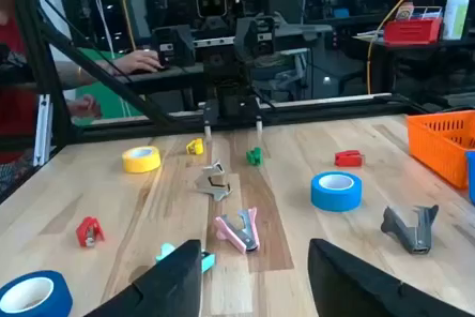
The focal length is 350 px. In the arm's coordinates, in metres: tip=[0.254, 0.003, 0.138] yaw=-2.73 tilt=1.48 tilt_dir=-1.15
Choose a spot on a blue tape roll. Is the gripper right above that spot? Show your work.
Blue tape roll: at (31, 304)
Going straight down, the gripper lands: below the picture
Offset right in the picture ≈ -0.195 m
Offset up in the picture ≈ 0.133 m
Picture right, in the arm's axes = (cos(yaw), sin(yaw)) = (cos(-2.73), sin(-2.73)) = (-0.916, -0.400)
Picture up, in the arm's axes = (-sin(yaw), cos(yaw)) = (0.400, -0.916)
Move = offset right × picture right + offset up × picture up = -0.195 × (-0.916, -0.400) + 0.133 × (0.400, -0.916) = (0.232, -0.044) m
New position = tip + move = (0.254, 0.003) + (0.232, -0.044) = (0.486, -0.041) m
Distance to move = √(0.232² + (-0.044)²) = 0.236 m
Lined up (within 0.02 m)? 0.236 ≥ 0.02, so no
